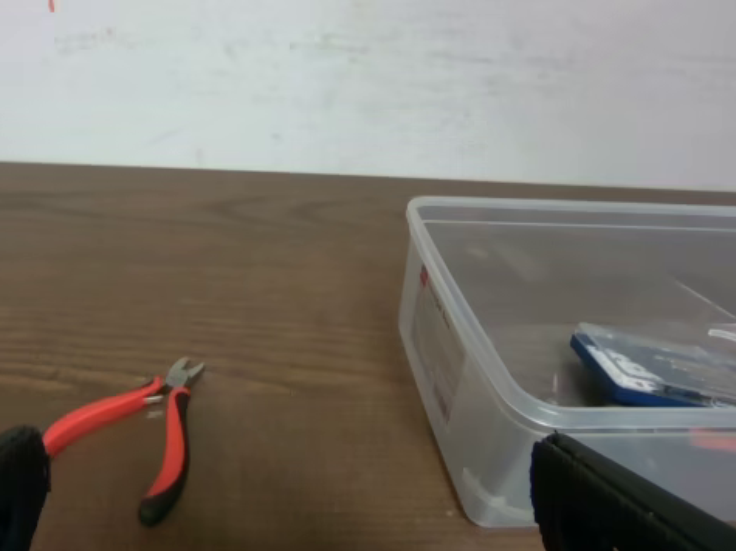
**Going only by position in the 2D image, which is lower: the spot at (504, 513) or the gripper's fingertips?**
the spot at (504, 513)

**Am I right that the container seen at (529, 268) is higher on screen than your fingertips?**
yes

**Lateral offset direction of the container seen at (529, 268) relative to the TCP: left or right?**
right

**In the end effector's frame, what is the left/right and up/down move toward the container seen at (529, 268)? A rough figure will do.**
right: 17 centimetres, down: 8 centimetres

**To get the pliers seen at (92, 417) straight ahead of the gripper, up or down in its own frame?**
down

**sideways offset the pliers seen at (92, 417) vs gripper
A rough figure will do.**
left: 11 centimetres

